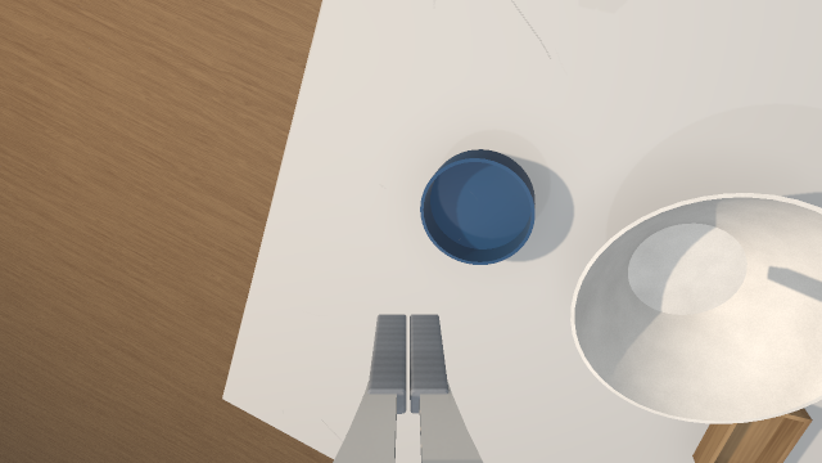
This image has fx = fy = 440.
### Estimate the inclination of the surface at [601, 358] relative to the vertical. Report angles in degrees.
30

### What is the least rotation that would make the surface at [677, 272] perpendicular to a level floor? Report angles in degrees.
90

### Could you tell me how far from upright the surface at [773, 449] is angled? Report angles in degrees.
1

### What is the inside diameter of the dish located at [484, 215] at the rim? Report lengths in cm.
6.7

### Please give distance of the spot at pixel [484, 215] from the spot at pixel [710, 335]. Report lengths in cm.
15.9

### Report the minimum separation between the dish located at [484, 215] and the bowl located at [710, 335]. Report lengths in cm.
4.1

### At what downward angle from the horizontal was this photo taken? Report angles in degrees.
61

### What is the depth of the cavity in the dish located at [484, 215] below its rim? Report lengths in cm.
1.8

